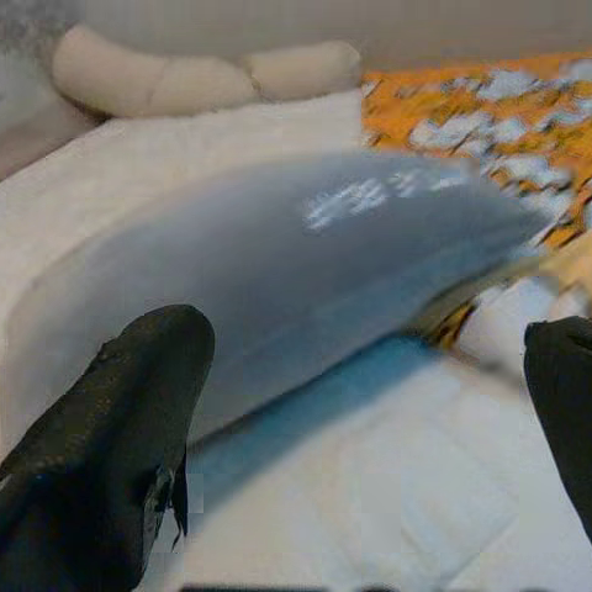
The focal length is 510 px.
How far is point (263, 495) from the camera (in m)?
0.342
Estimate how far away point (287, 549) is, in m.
0.315
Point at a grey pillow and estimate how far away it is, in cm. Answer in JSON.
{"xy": [312, 255], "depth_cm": 32.6}
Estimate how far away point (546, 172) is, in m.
0.653
